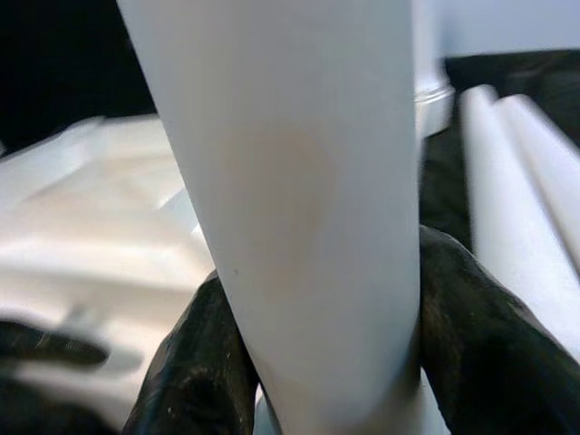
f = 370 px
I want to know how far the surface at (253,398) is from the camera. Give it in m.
0.069 m

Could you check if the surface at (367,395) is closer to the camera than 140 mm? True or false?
true

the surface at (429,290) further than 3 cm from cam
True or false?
true

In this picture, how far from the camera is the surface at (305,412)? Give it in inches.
2.6 in

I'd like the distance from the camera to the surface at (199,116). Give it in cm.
5.2 cm

